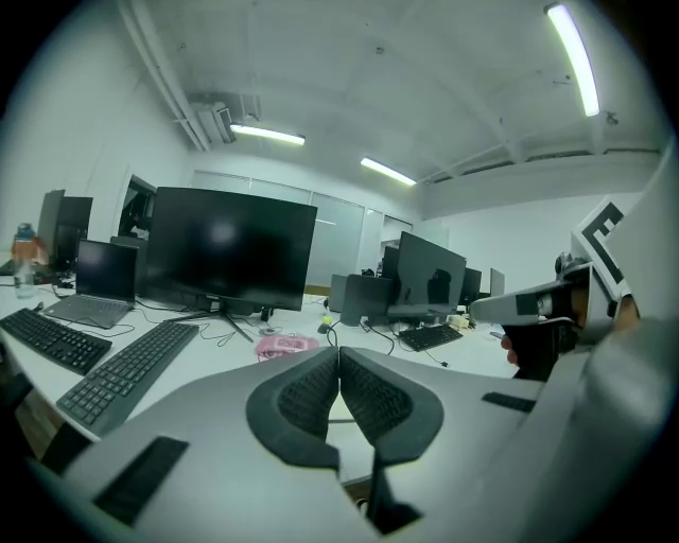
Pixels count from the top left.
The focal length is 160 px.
### The spot at [451, 234] is how far from the spot at [432, 178]?
1) 3.2 meters
2) 6.1 meters
3) 1.7 meters
4) 0.9 meters
3)

### depth of the spot at [456, 332]
1) 1.5 meters
2) 0.8 meters
2)

### What depth does the camera see the spot at [276, 280] at?
1) 0.5 meters
2) 1.9 meters
3) 0.3 meters
4) 1.0 meters
1)

### Relative to the camera, is the spot at [460, 141] nearer than the spot at [331, 159]?
1) No
2) Yes
2)

### which of the spot at [349, 317] and the spot at [432, 178] does the camera see from farther away
1) the spot at [349, 317]
2) the spot at [432, 178]
2)

### What's the distance from my viewpoint to the spot at [451, 234]?
1) 3.2 meters
2) 6.8 meters
3) 1.5 meters
1)

